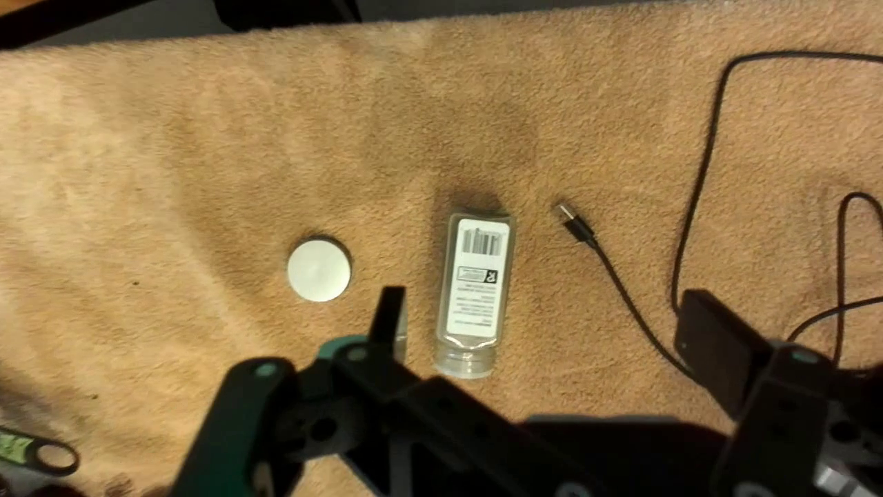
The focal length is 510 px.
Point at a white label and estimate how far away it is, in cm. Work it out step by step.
Pixel: (483, 235)
Opposite edges: (471, 336), (486, 221)
Size in pixels = √((486 - 471)² + (336 - 221)²) = 116 px
True size ≈ 7.2 cm
Depth = focal length · true size / size in pixels = 510 · 7.2 / 116 = 31.7 cm
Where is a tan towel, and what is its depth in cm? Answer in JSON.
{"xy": [203, 149], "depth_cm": 33.8}
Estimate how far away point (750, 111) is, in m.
0.334
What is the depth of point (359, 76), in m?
0.332
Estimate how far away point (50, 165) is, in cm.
34.1
